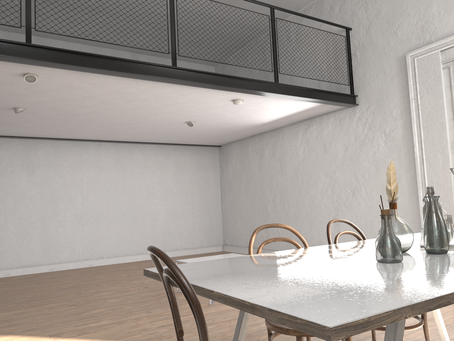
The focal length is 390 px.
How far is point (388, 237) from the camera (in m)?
1.55
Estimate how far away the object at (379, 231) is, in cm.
172.1
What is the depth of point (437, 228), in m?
1.72
